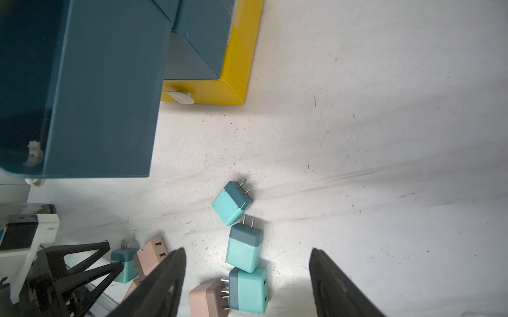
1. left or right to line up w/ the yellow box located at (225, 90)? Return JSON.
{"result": "left"}
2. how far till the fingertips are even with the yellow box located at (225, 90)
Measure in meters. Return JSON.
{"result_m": 0.188}
